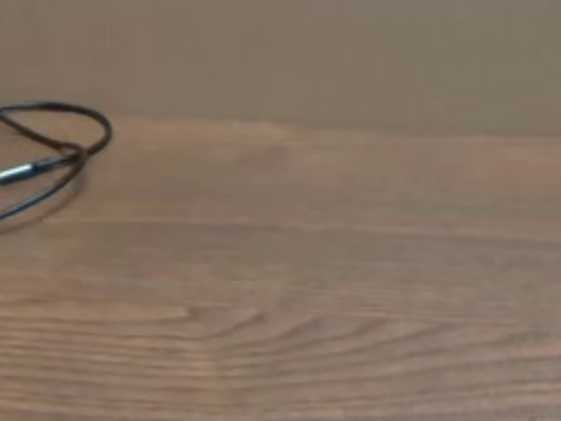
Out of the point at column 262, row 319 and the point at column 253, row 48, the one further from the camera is the point at column 253, row 48.
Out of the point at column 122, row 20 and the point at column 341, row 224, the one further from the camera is the point at column 122, row 20.
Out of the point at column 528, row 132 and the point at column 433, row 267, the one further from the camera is the point at column 528, row 132.
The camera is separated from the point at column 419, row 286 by 425 millimetres.
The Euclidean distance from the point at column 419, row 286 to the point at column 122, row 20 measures 328 millimetres.
